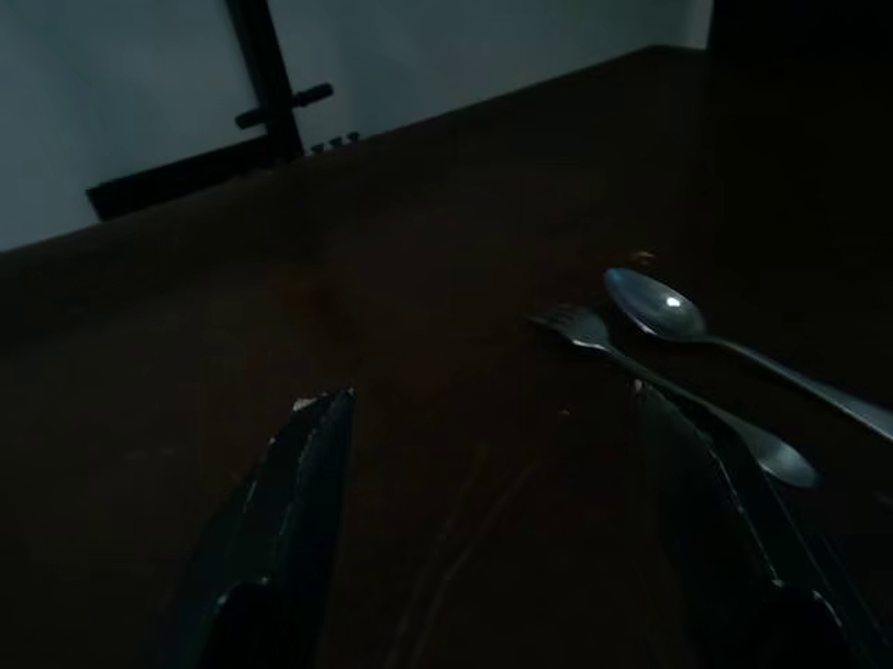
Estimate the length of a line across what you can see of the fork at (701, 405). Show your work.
Actual size: about 15.1 cm
Opposite edges: (553, 311), (818, 480)
Apparent size = sqrt((818 - 553)^2 + (480 - 311)^2) = 314 px
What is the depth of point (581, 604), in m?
0.20
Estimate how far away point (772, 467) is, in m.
0.23
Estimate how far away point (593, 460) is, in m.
0.25
